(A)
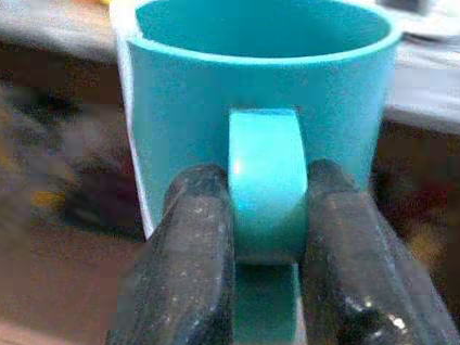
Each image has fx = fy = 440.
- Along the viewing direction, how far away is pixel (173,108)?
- 10.0 cm
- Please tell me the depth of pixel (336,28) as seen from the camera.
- 14.5 cm
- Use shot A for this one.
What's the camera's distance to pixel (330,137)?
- 10.2 cm
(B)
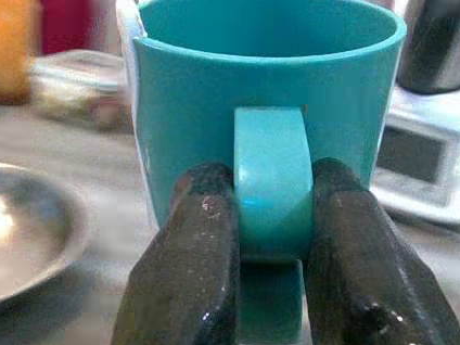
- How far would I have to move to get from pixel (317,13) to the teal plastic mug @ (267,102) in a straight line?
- 7.5 cm
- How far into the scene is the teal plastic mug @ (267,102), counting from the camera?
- 9.4 cm
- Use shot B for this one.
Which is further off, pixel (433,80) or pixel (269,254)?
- pixel (433,80)
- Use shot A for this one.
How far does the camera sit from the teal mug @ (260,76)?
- 8.9 cm
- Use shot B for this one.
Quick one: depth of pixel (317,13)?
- 15.3 cm
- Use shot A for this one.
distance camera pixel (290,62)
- 8.9 cm
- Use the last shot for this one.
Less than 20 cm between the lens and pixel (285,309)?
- yep
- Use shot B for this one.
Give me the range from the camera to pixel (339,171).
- 8.8 cm
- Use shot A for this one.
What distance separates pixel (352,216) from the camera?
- 7.1 cm
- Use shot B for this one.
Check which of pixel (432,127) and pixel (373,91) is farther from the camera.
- pixel (432,127)
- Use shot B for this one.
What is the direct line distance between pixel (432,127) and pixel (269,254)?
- 46.4 cm
